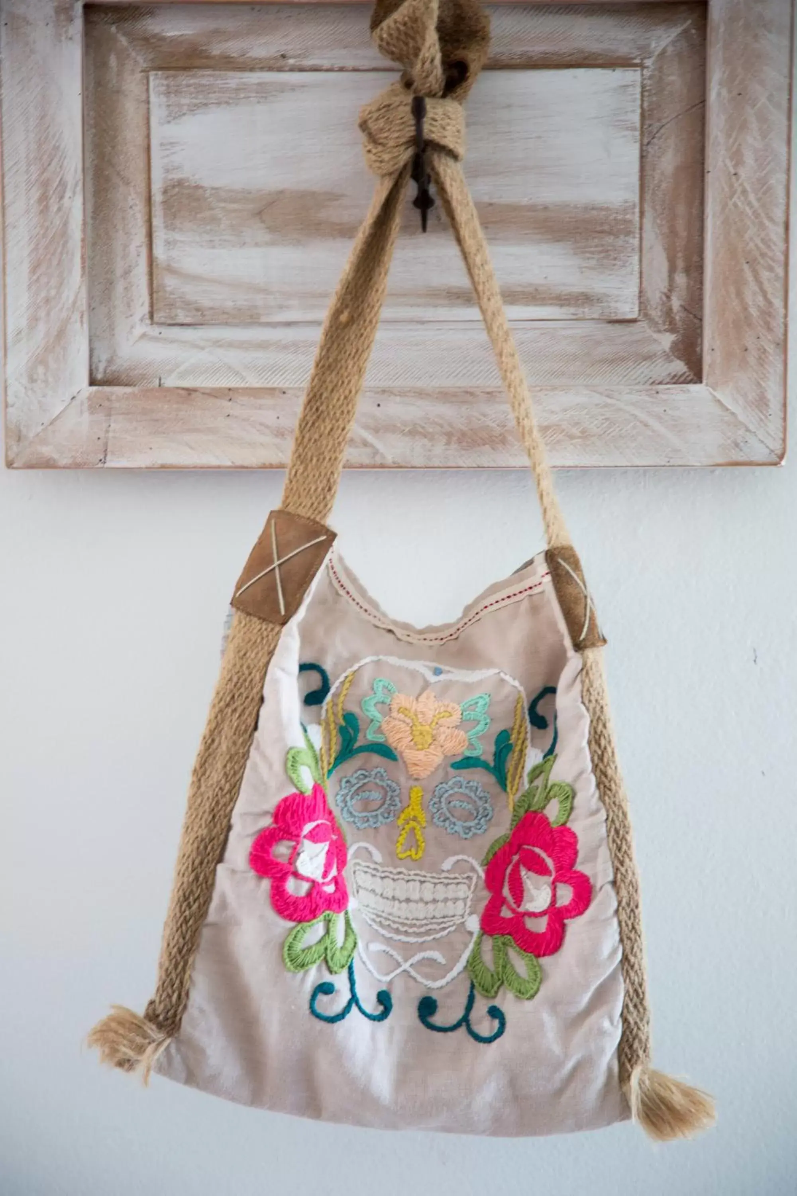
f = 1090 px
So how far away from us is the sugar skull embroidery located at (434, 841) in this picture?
around 87.3 cm
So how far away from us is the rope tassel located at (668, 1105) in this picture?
around 75.7 cm
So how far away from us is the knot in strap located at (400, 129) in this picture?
around 82.3 cm
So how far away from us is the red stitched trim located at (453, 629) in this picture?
around 91.9 cm
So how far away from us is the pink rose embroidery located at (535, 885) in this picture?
around 80.8 cm
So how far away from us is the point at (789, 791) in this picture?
around 104.7 cm
